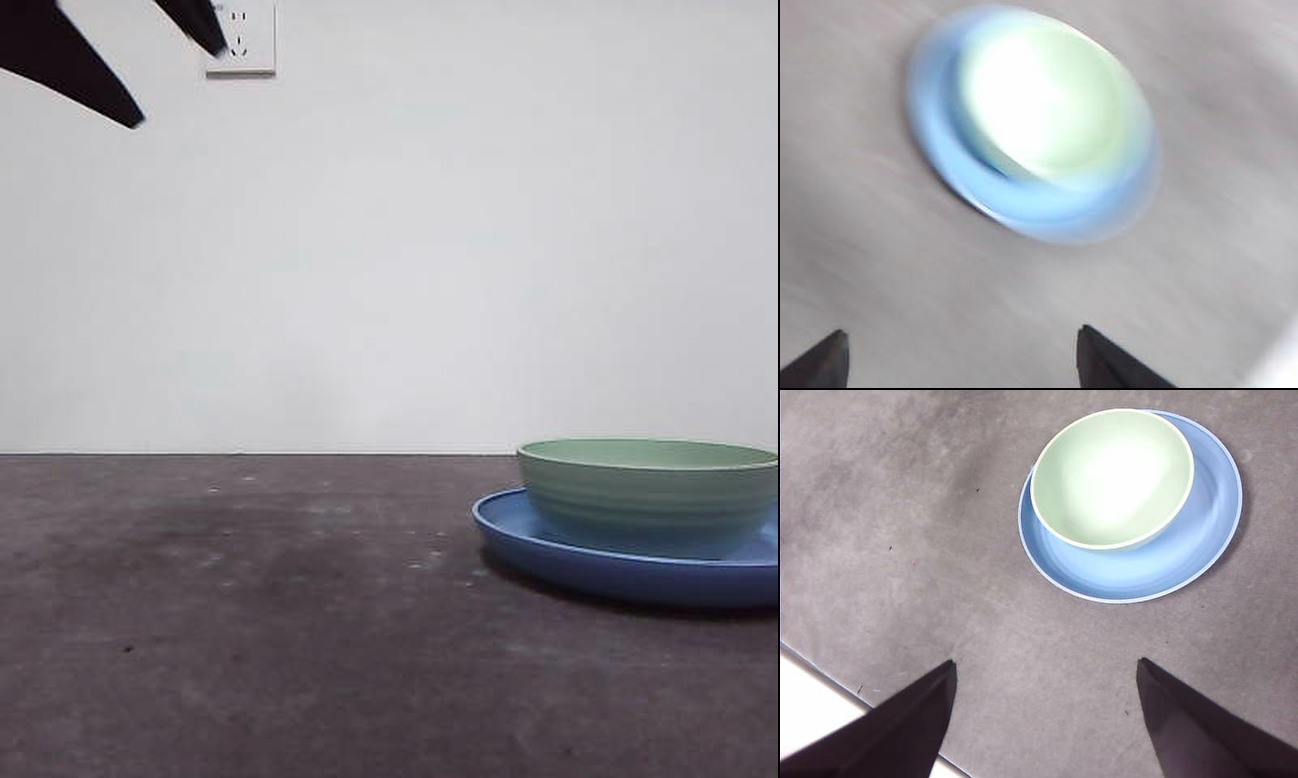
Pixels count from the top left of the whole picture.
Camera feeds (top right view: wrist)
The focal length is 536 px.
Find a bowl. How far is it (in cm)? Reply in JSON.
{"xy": [1045, 102], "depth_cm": 45.3}
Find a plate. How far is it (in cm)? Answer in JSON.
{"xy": [938, 151], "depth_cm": 38.8}
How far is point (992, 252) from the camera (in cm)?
39.1
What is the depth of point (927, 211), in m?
0.385
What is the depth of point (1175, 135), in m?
0.502
